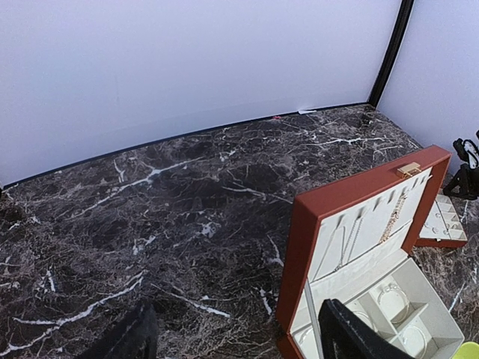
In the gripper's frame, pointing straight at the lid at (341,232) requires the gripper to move down.
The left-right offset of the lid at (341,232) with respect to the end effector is 3.7 inches to the right.
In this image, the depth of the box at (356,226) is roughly 8.7 inches.
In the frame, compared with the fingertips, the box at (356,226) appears higher.
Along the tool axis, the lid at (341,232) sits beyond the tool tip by 4.5 inches.
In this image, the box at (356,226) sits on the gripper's right.
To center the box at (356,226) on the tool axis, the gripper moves 4.5 inches to the right and 1.7 inches down.
